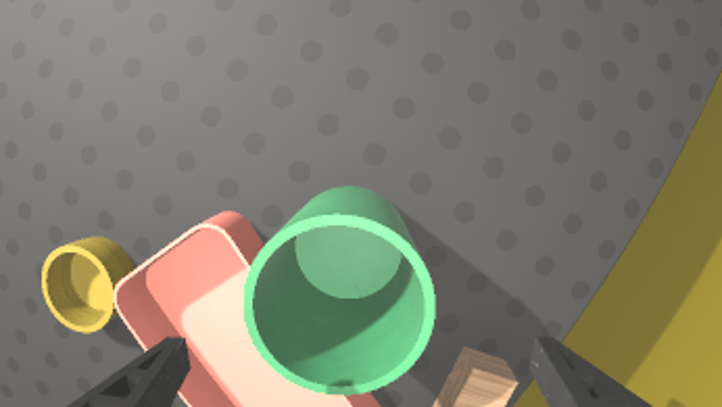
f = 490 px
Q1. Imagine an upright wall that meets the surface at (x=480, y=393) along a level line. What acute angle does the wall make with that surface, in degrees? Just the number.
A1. 90

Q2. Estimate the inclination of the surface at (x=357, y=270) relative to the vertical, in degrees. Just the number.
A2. 90

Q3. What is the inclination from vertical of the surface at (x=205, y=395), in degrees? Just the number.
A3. 0

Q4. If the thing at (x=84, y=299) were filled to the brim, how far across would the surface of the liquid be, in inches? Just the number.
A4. 1.9

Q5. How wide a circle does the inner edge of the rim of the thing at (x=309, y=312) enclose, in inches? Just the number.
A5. 2.5

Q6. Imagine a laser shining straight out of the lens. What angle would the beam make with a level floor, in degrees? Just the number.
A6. 82

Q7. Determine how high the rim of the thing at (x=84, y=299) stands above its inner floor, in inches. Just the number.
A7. 1.1

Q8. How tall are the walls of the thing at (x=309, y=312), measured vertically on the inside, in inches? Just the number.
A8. 4.1

